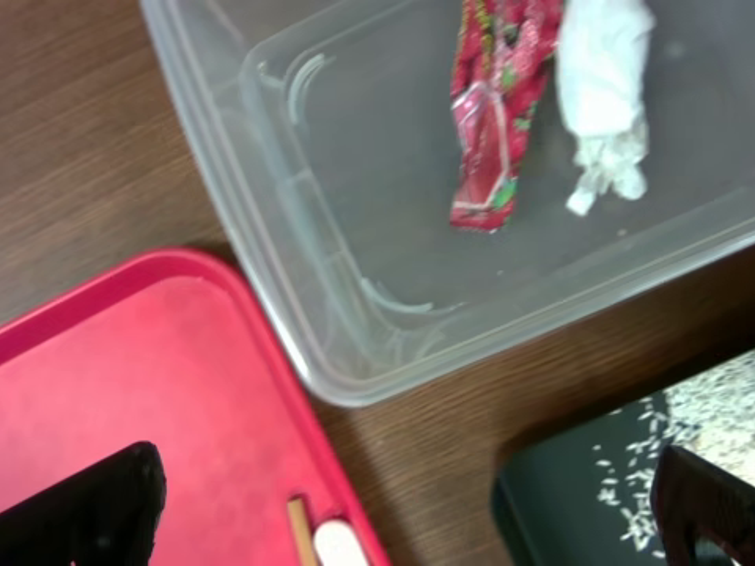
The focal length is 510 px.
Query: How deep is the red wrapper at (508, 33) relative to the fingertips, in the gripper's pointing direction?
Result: 0.206 meters
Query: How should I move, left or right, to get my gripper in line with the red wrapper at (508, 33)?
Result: right
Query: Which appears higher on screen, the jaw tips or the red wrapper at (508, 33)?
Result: the red wrapper at (508, 33)
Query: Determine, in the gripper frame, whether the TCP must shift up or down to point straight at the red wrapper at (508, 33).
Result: up
